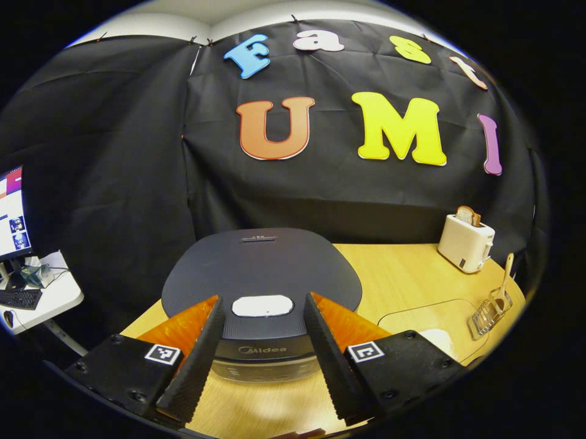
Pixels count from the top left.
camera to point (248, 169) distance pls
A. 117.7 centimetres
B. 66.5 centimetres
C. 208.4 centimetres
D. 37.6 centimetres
B

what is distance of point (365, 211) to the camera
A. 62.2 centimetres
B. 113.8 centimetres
A

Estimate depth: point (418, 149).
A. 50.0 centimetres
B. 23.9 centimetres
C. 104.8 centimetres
A

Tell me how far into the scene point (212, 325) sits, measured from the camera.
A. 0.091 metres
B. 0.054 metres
A

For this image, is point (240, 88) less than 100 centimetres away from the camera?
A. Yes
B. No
A

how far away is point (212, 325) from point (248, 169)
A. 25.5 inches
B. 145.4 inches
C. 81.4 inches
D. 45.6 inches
A

